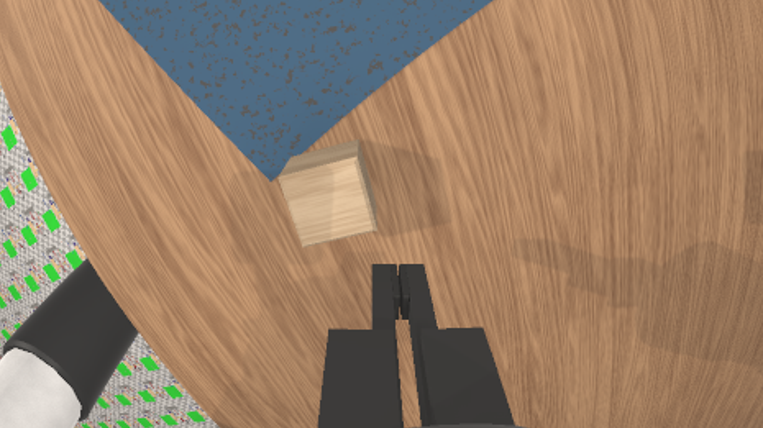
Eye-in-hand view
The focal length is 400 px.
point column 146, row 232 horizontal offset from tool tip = 127 millimetres left.
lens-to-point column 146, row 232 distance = 191 millimetres.
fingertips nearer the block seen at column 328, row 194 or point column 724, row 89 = The block seen at column 328, row 194.
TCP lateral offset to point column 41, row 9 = 176 millimetres left.
